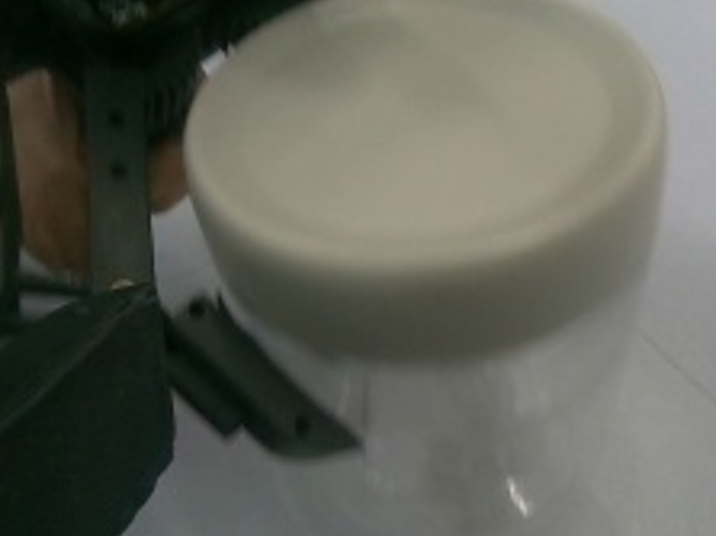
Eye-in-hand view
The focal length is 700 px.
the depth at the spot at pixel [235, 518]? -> ~0.237 m
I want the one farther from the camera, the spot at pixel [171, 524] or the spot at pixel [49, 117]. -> the spot at pixel [171, 524]
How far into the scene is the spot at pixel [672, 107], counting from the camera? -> ~0.332 m
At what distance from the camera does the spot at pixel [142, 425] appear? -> ~0.081 m
